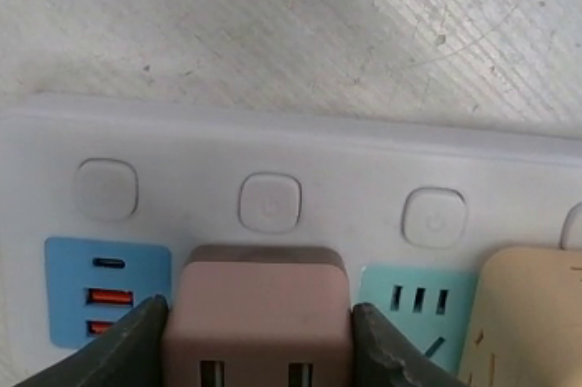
Question: With the least rotation, the arm should get the white power strip off the edge of the image. Should the camera yaw right or left?
Answer: left

Question: For a viewer looking at a mirror reflection of this photo, which item sits on the right-hand side, the white power strip or the plug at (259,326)?
Answer: the plug

